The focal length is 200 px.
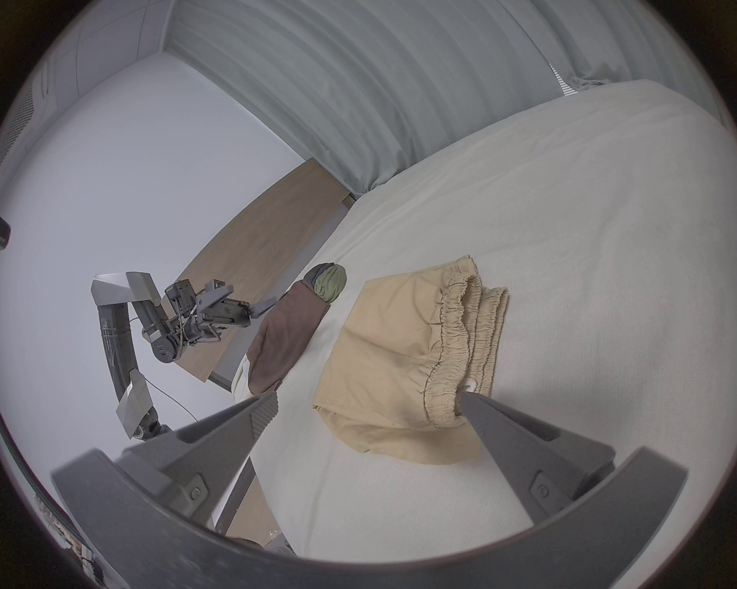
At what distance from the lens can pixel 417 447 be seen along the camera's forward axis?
15.3 cm

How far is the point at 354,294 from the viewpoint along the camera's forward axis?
0.47m

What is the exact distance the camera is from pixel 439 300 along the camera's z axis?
222 millimetres

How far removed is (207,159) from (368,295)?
1369 mm

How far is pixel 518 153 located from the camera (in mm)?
355

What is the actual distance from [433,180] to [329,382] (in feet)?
2.27

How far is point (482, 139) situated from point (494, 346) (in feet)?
2.82

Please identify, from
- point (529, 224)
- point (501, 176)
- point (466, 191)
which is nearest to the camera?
point (529, 224)

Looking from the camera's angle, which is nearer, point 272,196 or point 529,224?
point 529,224

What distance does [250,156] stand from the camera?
3.356ft

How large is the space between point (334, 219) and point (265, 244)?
52.0 centimetres

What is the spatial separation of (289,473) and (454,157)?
1029mm

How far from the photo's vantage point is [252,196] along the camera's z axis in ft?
3.35

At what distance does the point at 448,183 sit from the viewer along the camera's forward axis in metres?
0.51

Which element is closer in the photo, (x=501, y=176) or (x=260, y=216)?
(x=501, y=176)

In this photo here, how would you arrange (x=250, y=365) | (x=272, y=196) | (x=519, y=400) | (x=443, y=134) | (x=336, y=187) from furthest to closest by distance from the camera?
(x=336, y=187) > (x=272, y=196) > (x=443, y=134) > (x=250, y=365) > (x=519, y=400)

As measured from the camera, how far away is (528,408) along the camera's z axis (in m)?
0.12

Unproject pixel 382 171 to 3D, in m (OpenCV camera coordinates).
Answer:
(0.097, -0.816, 1.176)

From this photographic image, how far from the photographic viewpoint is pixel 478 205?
344 mm

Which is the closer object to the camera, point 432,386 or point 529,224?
point 432,386

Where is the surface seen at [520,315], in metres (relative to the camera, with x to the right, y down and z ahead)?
(0.159, 0.021, 0.175)

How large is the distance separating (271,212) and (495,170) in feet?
3.64

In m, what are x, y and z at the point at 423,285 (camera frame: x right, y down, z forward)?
(0.074, -0.013, 0.255)
